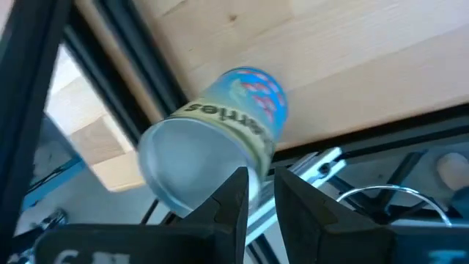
Operator: Identify whether the end effector should move up or down in the wrist image to point at the can near (217, 136).
Robot: up
Operator: Give the depth of the can near (217, 136) relative to the camera. (in inches) Number only.
Robot: 4.9
Operator: The can near (217, 136) left of the gripper? Write 1 for yes and 0 for no.
Robot: 1
